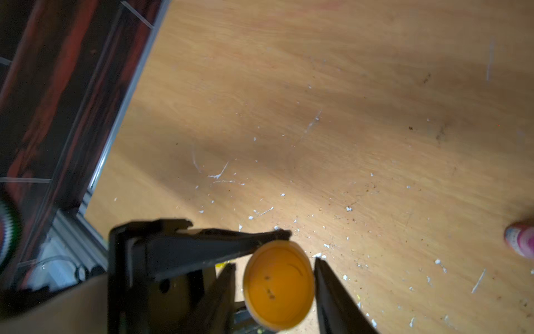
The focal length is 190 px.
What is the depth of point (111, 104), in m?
0.525
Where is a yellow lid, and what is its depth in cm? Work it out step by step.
Pixel: (279, 284)
Opposite edges: (243, 290), (313, 279)
Size in pixels = √((313 − 243)² + (290 − 279)²) = 71 px
Real size ≈ 3.1 cm
Distance = focal length × real size ÷ size in pixels = 190 × 3.1 ÷ 71 = 8.3 cm
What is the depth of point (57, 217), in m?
0.505
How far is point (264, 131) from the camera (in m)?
0.334
